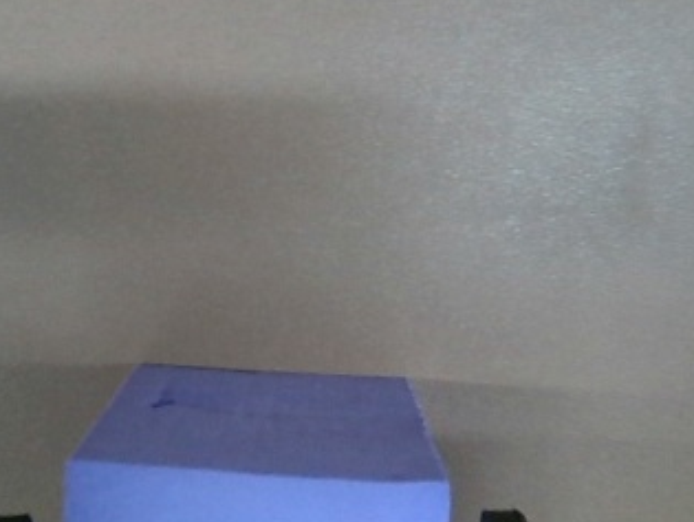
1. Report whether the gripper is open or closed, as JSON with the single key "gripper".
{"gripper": "open"}
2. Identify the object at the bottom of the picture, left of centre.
It is a blue-purple block with flat faces.
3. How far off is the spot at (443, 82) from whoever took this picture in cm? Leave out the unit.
18.1
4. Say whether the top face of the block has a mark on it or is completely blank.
It has a small dark mark
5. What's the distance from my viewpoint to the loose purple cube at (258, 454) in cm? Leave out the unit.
13.7
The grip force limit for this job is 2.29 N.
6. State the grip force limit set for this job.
2.29 N
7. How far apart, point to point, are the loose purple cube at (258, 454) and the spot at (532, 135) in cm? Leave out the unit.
9.2
